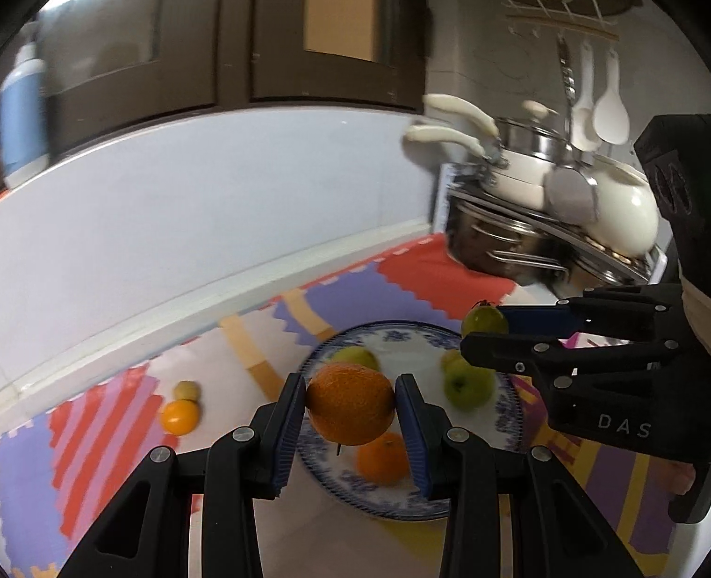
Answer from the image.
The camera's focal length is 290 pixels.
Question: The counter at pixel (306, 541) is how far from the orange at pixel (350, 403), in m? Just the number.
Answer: 0.138

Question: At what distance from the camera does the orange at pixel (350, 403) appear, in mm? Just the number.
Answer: 105

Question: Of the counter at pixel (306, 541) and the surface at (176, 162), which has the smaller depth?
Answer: counter at pixel (306, 541)

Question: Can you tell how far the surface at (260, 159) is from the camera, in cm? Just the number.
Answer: 27.8

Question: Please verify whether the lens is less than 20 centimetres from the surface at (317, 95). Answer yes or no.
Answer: no

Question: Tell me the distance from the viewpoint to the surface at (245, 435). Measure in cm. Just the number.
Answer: 7.2

